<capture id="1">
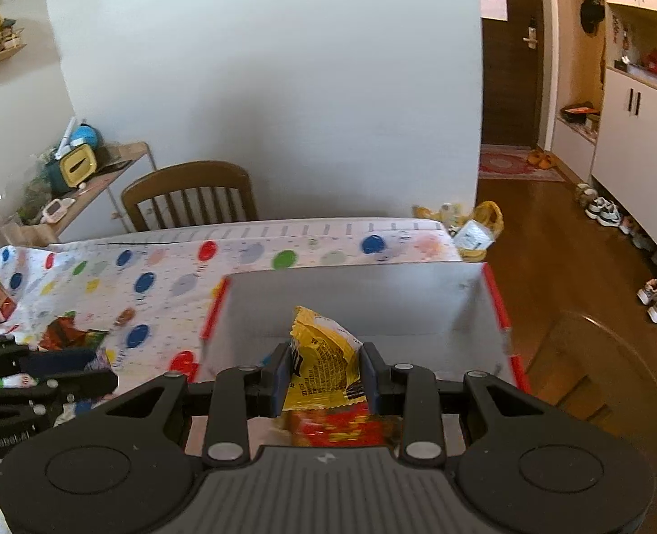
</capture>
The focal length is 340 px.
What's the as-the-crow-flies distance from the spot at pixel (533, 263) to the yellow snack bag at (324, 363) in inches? about 66.0 inches
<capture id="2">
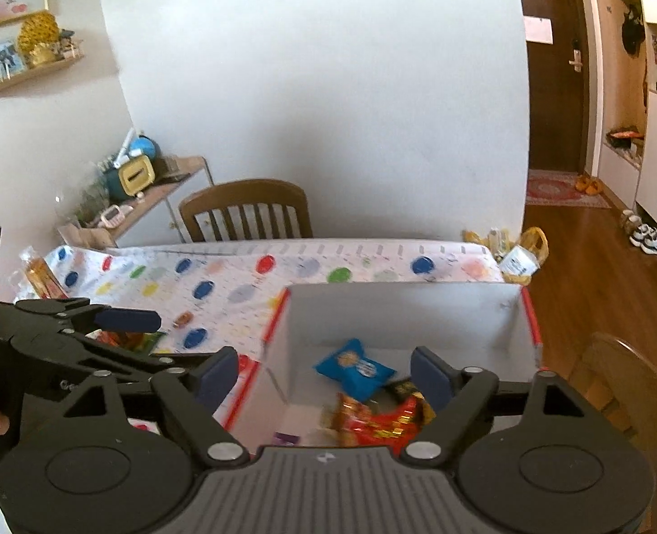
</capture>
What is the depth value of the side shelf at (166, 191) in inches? about 43.3 inches
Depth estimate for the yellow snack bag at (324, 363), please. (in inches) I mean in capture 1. about 5.3 inches
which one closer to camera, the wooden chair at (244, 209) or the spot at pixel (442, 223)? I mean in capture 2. the wooden chair at (244, 209)
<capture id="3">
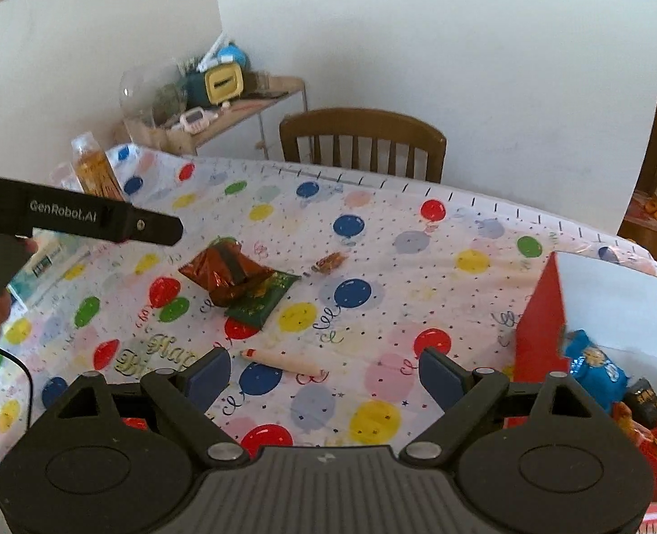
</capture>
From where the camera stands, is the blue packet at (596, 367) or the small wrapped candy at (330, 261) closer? the blue packet
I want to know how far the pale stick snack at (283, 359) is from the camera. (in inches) about 12.0 inches
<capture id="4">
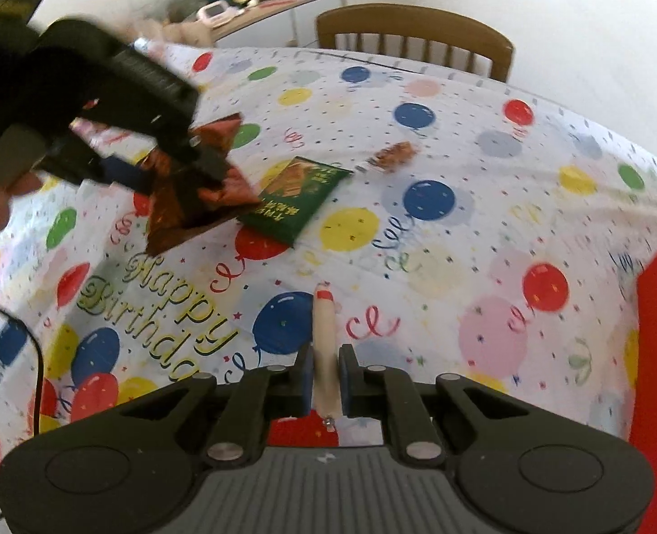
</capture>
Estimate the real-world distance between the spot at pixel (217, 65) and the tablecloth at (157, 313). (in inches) about 17.7 inches
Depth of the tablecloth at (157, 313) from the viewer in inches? about 7.9 inches
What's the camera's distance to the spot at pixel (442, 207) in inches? about 9.1 inches
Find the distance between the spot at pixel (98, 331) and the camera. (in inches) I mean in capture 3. about 13.5 inches
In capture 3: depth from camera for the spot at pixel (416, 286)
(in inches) about 14.4 inches
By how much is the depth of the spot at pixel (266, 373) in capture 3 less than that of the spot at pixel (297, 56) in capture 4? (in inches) 5.1 inches
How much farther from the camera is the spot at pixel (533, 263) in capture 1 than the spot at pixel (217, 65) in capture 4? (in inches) 39.4 inches
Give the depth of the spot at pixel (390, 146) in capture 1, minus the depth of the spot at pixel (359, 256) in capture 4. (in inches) 35.3 inches
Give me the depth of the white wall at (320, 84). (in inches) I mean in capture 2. about 40.5 inches
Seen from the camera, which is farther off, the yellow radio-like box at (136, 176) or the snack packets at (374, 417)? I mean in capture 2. the yellow radio-like box
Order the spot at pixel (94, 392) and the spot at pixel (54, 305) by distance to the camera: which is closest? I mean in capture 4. the spot at pixel (94, 392)
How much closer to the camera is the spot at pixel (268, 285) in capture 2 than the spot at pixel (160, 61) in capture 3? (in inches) 9.1 inches
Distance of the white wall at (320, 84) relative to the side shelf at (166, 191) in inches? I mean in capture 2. about 26.0 inches
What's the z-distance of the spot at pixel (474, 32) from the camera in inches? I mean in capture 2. about 31.5 inches
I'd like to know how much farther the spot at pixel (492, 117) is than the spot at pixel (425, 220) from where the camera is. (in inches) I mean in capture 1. about 68.3 inches
